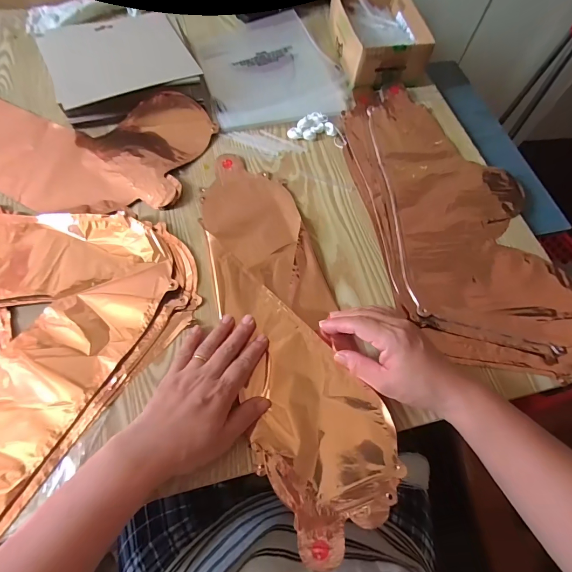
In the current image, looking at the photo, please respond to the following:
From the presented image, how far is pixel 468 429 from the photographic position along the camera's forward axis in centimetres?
29.9

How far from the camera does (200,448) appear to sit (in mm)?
282

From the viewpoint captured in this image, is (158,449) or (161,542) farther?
(161,542)

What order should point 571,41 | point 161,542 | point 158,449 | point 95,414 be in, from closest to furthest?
point 158,449 → point 95,414 → point 161,542 → point 571,41

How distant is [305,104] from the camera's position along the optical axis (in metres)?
0.555

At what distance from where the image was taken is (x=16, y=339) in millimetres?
353

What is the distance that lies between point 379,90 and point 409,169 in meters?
0.178

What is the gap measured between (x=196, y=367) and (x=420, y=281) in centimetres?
27.7

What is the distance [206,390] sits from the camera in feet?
1.008

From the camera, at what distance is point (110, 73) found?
1.629ft

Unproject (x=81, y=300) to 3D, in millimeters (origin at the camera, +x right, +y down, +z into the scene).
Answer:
(-226, 15, 374)

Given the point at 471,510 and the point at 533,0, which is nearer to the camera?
the point at 471,510

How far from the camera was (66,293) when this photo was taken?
14.91 inches

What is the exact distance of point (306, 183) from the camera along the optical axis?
1.569 feet

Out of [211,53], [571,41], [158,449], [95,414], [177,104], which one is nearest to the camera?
[158,449]

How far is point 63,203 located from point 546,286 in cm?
62.8

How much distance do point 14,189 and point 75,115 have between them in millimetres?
135

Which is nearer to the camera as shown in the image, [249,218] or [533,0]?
[249,218]

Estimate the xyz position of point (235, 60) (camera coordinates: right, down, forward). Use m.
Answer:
(-0.088, -0.392, 0.582)

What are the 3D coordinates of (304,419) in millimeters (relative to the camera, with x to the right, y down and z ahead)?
(18, 132, 334)

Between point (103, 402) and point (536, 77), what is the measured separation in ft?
4.516

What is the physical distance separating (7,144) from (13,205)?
0.399 feet

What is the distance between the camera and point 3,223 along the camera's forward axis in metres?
0.416
